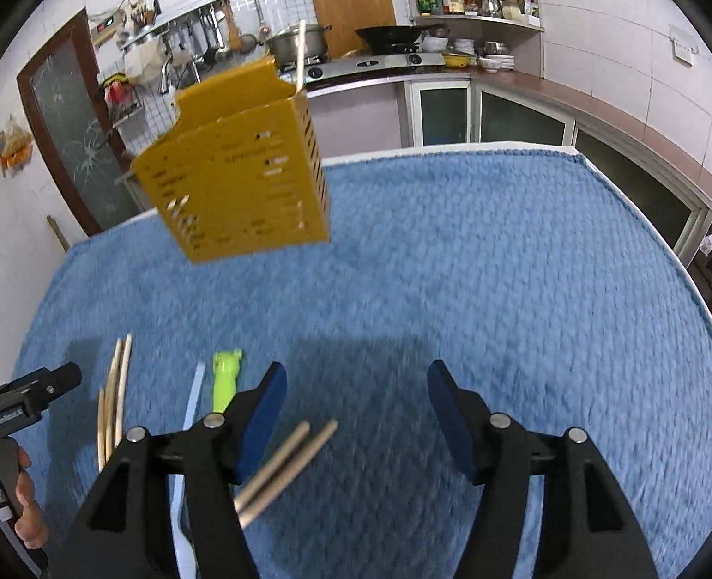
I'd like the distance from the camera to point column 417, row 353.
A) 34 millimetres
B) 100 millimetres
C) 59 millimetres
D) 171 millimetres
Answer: D
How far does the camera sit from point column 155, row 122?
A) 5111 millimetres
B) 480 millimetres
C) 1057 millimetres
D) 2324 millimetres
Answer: C
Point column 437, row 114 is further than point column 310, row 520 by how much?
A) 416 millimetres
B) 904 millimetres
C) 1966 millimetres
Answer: B
